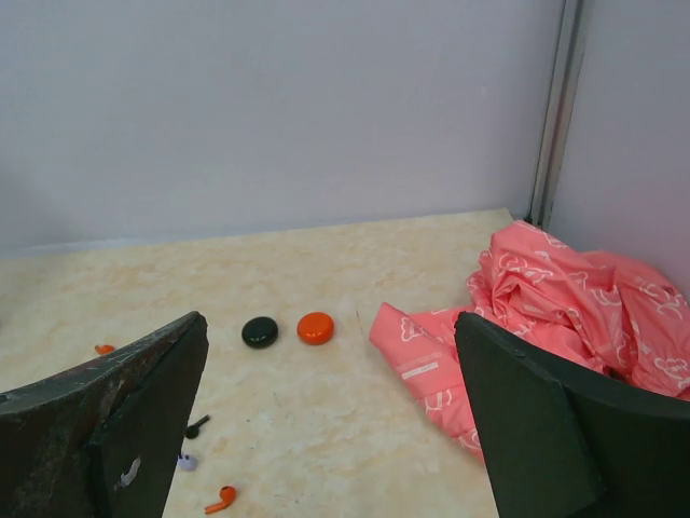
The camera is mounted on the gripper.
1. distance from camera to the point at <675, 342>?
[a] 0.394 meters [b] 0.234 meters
a
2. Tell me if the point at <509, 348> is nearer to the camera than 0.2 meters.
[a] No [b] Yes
b
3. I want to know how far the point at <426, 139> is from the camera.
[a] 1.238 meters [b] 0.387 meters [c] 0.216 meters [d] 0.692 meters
d
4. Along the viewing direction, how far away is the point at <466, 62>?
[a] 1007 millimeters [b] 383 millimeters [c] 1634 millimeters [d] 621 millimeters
d
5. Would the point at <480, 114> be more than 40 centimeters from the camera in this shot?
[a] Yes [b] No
a
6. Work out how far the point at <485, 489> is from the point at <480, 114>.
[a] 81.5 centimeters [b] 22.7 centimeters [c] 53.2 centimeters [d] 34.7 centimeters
c
